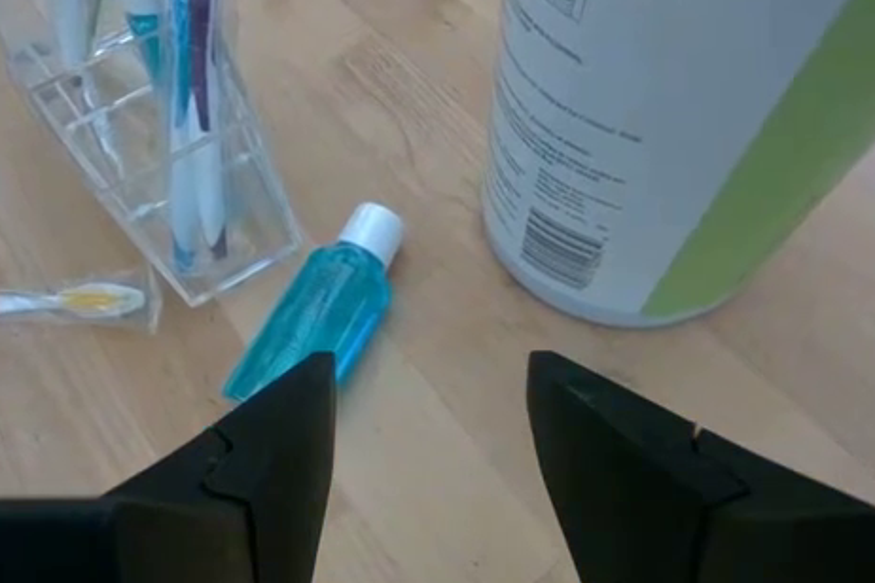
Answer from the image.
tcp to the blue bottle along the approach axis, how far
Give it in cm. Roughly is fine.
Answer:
11
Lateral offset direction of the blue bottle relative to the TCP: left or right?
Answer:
left
